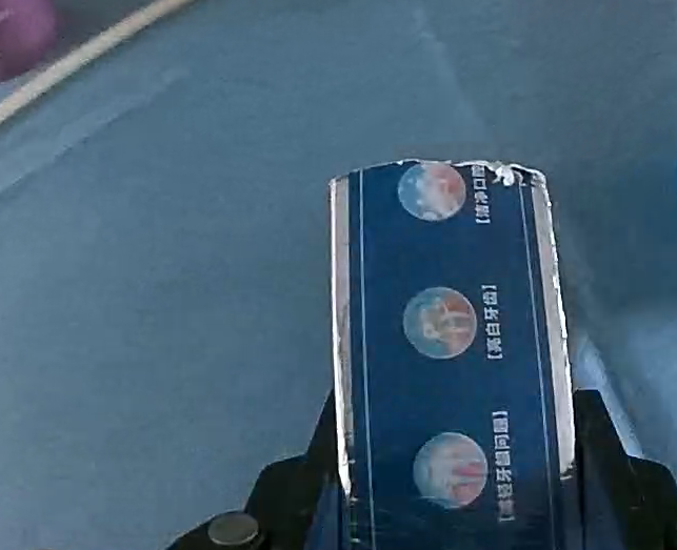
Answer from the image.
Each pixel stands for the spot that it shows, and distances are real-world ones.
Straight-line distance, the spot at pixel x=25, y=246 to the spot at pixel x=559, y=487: 231 mm.
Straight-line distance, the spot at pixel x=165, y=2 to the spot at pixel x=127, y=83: 57 mm.
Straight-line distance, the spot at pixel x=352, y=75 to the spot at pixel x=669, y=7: 166 mm.
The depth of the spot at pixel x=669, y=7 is 275 mm.
